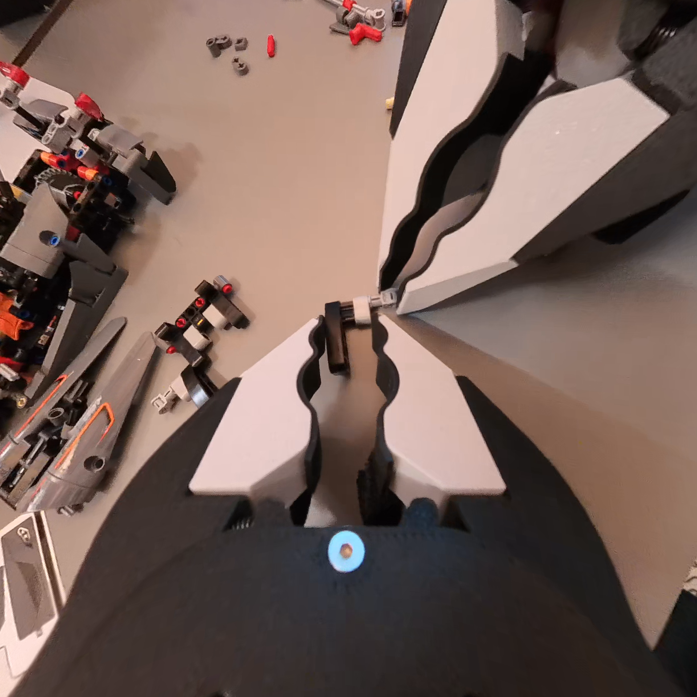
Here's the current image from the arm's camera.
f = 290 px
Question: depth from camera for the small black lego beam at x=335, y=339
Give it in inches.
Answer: 5.7 inches

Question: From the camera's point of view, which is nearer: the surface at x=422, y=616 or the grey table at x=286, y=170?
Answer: the surface at x=422, y=616

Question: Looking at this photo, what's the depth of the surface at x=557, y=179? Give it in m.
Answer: 0.075 metres

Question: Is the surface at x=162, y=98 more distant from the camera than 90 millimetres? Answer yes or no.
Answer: yes

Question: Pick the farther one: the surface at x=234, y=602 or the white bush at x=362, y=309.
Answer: the white bush at x=362, y=309

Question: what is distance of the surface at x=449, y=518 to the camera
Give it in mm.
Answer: 62 millimetres

